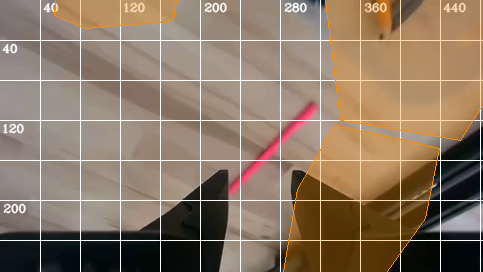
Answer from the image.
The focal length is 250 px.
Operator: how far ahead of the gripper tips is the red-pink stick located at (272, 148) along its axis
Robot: About 133 millimeters.
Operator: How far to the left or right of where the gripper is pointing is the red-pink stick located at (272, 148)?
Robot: Right by 23 millimeters.
